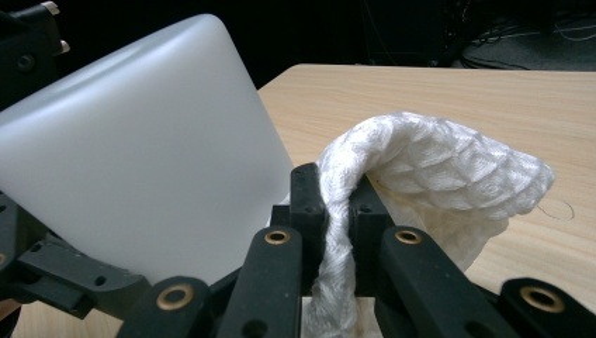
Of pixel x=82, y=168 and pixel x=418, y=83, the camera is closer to pixel x=82, y=168.
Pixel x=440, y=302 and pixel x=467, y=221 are 0.07 m apart.
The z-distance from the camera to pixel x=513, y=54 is 1.49 m.
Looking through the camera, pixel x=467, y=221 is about 0.11 m away.
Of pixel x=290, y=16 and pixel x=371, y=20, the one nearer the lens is pixel x=290, y=16.
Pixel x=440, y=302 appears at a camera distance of 0.05 m.
